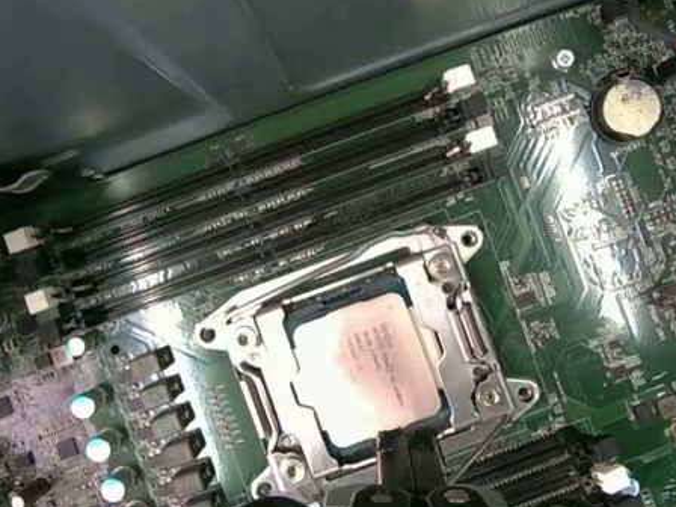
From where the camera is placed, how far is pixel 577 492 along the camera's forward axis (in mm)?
198

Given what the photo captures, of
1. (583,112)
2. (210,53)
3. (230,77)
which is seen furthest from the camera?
(583,112)

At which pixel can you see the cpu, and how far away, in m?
(361, 370), 0.198 m

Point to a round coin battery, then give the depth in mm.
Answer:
[626,107], 192 mm

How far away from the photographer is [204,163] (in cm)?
20.5

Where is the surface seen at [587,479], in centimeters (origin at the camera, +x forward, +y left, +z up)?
(19.1, -8.0, -7.2)

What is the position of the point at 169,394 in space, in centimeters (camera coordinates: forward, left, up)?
(20.2, 5.5, -4.6)

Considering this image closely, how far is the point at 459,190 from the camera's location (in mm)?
197

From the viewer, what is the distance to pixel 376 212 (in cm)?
20.1

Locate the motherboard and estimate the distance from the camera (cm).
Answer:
[602, 230], 20.0 cm

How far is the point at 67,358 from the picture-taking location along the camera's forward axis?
0.21 m

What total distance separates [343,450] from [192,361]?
0.193 feet

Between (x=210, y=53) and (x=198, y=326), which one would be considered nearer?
(x=210, y=53)

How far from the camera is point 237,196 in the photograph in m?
0.20

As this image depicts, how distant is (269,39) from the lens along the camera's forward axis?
0.14 metres

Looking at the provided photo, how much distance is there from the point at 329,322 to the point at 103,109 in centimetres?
9.3

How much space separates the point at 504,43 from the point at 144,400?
0.17 m

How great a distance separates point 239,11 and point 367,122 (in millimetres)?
83

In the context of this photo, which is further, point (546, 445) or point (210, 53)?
point (546, 445)

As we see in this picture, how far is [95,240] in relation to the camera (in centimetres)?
20.6
